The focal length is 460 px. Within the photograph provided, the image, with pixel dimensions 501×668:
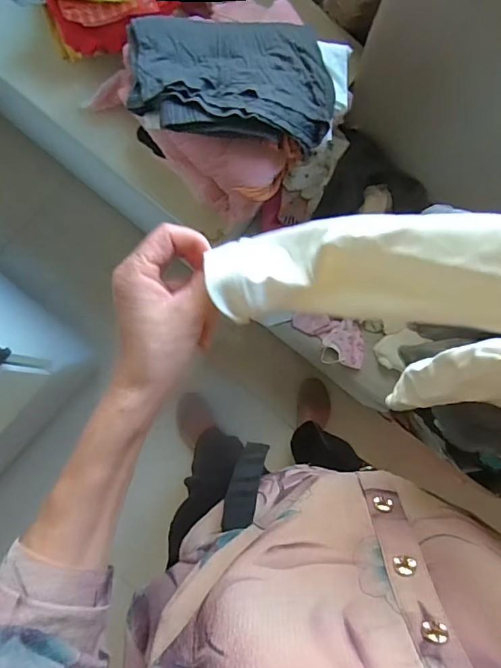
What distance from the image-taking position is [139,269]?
30.5cm

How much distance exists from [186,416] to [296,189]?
662mm

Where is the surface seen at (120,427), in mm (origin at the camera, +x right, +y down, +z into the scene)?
(-85, 61, 298)

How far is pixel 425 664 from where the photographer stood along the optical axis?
0.201m

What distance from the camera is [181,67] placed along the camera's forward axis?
646mm

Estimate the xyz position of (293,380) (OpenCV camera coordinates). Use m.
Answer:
(0.124, 0.134, 1.316)

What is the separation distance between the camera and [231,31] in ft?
2.189

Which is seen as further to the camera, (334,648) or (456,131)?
(456,131)

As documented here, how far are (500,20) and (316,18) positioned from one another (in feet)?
1.251

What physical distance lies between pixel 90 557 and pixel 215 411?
98.9 cm

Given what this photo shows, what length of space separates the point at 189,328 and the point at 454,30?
0.717 m

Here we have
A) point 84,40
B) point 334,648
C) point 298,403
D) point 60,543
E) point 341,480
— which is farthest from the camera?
point 298,403

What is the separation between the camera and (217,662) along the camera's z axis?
21.4 centimetres

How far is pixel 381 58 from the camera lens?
0.846m

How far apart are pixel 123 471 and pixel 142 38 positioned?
0.628 meters

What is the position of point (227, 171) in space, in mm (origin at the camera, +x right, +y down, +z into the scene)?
(-35, -245, 689)

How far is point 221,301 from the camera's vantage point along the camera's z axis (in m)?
0.297

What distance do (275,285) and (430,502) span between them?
0.183 m

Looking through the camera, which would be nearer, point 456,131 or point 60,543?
point 60,543

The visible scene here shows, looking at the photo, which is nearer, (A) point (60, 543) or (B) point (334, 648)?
(B) point (334, 648)

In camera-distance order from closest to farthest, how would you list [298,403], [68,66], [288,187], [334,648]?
[334,648], [68,66], [288,187], [298,403]

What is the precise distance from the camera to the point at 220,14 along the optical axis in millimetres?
785

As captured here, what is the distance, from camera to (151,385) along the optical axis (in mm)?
302
